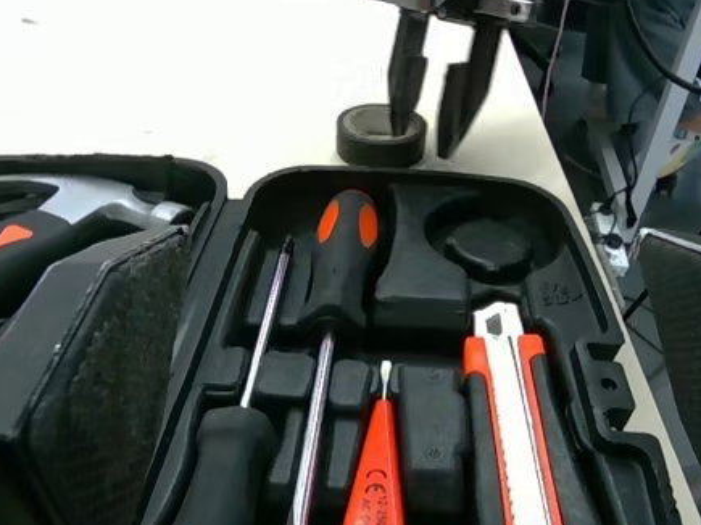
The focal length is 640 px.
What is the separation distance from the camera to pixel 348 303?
0.733 feet

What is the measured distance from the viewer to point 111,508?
0.228 feet

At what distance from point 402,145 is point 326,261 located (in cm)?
13.2

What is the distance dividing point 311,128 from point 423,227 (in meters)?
0.162

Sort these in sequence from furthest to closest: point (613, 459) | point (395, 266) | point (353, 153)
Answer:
1. point (353, 153)
2. point (395, 266)
3. point (613, 459)

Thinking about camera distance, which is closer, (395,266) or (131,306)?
(131,306)

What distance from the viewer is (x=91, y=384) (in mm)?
65

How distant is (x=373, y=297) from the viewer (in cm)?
23.6

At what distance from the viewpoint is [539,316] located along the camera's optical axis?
22.7 cm

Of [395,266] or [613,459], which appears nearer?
[613,459]

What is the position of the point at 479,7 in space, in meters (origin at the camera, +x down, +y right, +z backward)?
(-0.115, 0.058, -0.286)

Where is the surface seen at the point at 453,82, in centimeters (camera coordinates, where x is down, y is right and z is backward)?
(-9.1, 5.2, -32.3)

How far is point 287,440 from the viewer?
0.623 ft

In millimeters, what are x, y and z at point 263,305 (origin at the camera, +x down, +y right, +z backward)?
(16, -32, -238)

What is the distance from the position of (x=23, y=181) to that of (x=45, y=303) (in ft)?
0.818

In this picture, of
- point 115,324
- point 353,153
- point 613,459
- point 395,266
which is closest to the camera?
point 115,324

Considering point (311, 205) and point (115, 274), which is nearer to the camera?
point (115, 274)

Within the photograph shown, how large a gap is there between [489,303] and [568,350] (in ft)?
0.135

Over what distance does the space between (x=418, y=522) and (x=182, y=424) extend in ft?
0.244

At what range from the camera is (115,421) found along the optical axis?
7.0 centimetres

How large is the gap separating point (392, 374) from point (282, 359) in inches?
1.43

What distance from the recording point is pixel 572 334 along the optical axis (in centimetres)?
21.7

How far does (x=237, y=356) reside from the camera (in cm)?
21.1
